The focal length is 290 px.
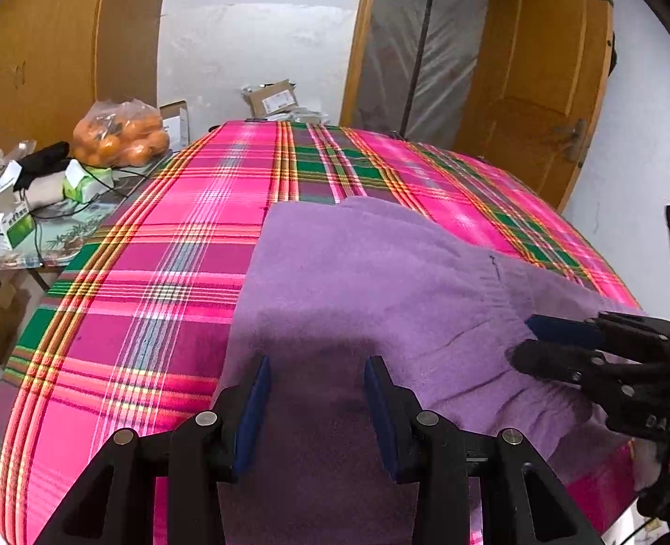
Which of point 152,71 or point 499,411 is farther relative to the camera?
point 152,71

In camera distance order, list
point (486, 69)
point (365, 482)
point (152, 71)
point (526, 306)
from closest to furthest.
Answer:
point (365, 482) < point (526, 306) < point (152, 71) < point (486, 69)

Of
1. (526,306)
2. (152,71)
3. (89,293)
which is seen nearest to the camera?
(89,293)

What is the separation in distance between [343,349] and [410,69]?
1.88 metres

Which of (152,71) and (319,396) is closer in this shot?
(319,396)

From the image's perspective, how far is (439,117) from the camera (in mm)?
1624

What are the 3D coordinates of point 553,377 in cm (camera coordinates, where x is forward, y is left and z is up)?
(12.0, -12.5, -5.6)

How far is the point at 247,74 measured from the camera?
1.17 meters

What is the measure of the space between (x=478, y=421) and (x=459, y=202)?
315 millimetres

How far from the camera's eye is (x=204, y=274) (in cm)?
17.9

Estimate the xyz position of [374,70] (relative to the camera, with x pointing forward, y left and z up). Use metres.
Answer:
(1.407, -0.250, 1.211)

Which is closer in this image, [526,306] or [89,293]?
[89,293]

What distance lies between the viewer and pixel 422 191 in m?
0.36

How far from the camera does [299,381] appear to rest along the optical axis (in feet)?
0.39

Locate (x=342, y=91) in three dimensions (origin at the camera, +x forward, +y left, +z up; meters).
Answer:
(1.295, -0.051, 0.950)

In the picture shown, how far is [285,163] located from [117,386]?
12.92 inches

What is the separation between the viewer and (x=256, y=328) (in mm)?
135

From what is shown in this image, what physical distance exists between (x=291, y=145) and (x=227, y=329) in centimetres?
37.2

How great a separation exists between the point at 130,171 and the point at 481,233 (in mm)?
817

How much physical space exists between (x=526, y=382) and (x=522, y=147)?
4.605 ft

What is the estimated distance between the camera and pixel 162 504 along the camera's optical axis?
7.0 centimetres

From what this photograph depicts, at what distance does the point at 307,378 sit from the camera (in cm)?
12.0

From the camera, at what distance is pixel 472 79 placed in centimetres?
142.8
